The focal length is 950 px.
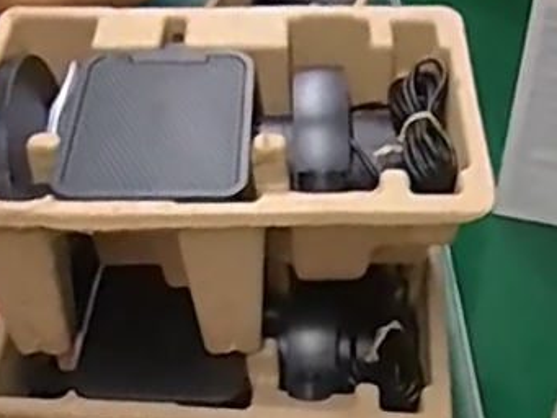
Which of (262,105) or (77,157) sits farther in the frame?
(262,105)

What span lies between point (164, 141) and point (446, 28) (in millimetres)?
147

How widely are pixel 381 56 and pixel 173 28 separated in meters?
0.102

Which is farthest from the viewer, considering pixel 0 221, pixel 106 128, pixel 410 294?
pixel 410 294

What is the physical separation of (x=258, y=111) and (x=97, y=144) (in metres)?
0.087

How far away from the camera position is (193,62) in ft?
1.471

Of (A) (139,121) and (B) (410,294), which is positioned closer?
(A) (139,121)

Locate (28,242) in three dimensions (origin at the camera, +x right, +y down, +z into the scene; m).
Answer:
(-0.105, 0.014, 0.404)

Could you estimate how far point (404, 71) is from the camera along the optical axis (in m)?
0.463

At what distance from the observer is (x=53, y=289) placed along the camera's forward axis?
1.407 feet

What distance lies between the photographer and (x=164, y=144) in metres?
0.437

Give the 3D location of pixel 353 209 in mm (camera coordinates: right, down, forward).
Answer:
(30, 0, 377)

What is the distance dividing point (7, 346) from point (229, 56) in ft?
0.586

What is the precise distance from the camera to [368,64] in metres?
0.459

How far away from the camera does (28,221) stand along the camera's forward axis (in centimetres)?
37.7

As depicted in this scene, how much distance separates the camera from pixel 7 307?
43.3 centimetres

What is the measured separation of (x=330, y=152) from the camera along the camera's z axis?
43.7cm

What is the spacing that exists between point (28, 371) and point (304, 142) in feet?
0.589

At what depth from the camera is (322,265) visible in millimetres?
439

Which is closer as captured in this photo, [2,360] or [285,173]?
[285,173]

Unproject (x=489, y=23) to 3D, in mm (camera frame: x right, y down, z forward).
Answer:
(290, -255, 1304)

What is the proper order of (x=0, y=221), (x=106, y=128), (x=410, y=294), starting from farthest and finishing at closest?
1. (x=410, y=294)
2. (x=106, y=128)
3. (x=0, y=221)

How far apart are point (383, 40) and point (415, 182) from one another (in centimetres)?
9.6
